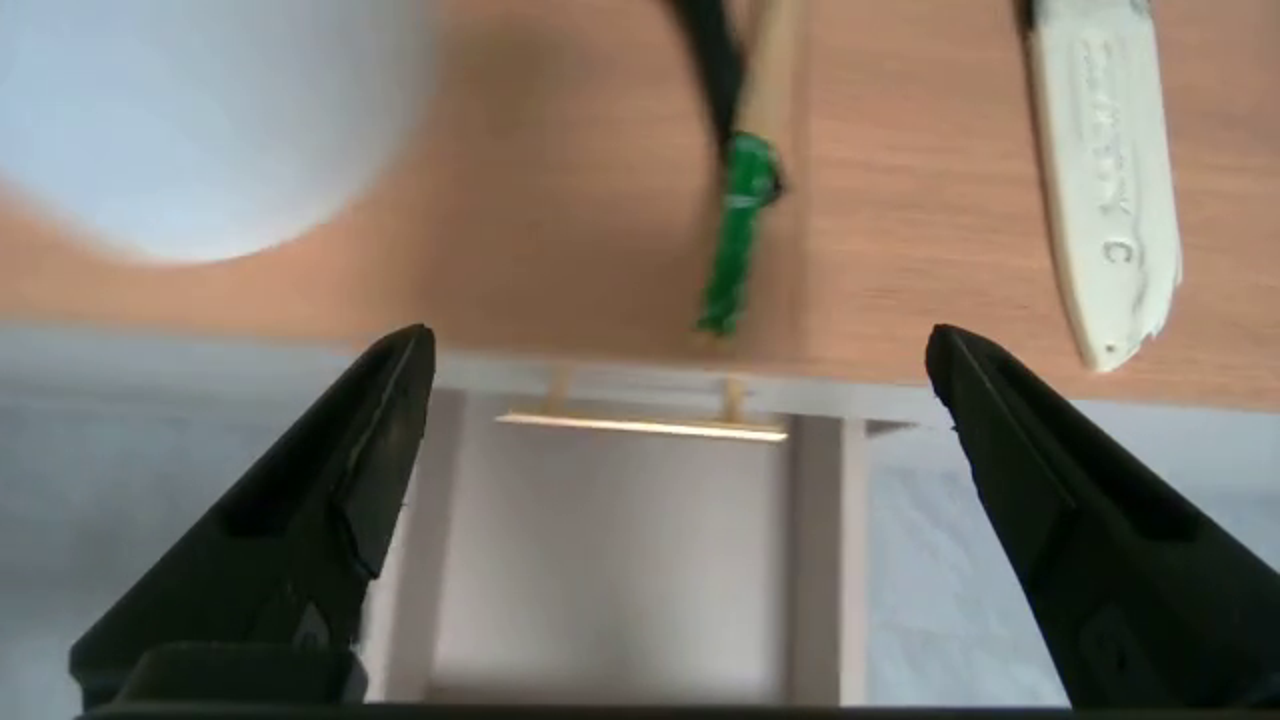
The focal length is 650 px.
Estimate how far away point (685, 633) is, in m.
0.583
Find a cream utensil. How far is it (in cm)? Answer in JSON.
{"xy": [1105, 181], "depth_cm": 21.8}
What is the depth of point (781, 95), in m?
0.232
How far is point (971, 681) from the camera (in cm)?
87.6
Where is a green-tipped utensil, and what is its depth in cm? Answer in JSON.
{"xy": [735, 243], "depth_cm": 21.6}
